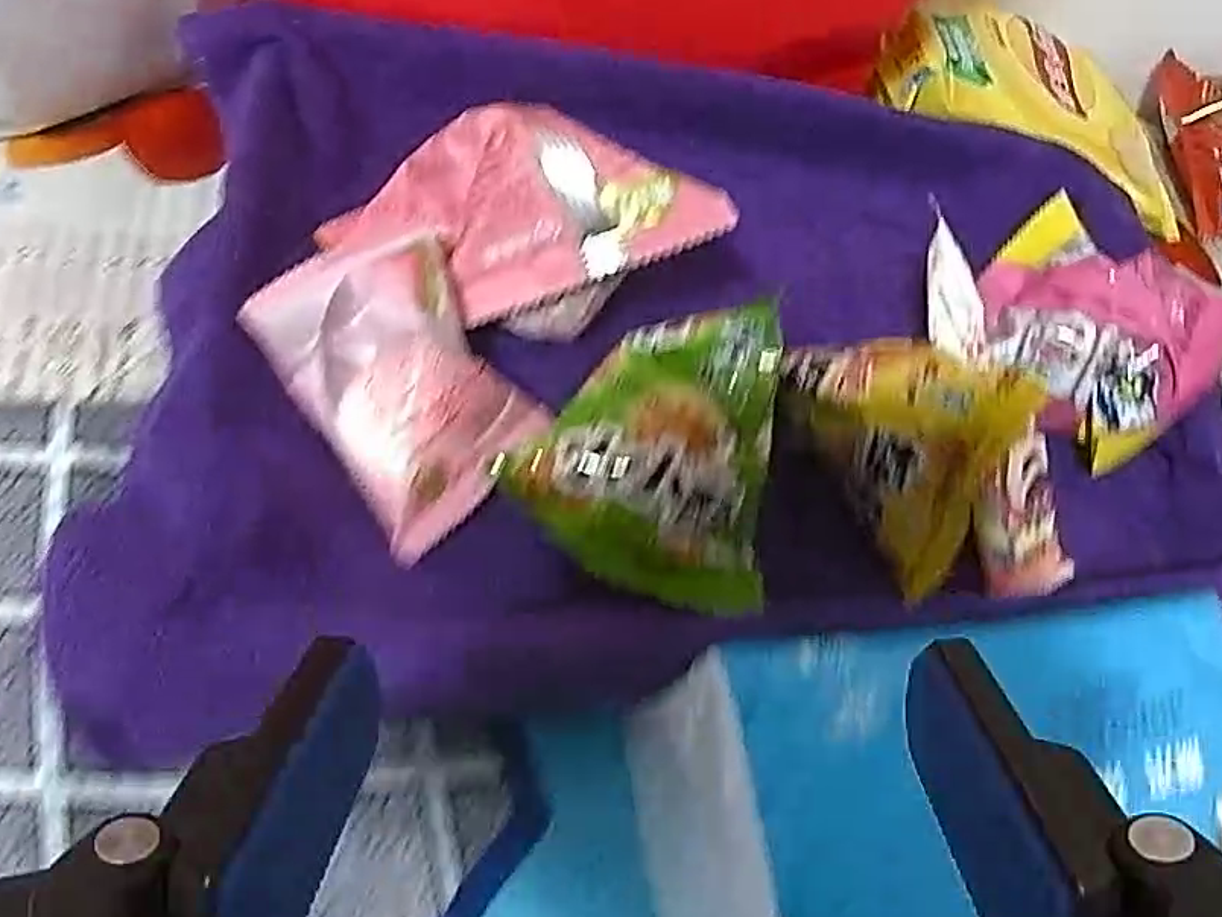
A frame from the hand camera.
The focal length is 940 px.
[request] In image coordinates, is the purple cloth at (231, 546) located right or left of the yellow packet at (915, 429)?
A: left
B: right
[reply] A: left
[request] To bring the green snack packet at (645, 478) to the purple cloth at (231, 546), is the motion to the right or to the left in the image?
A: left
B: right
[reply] A: left
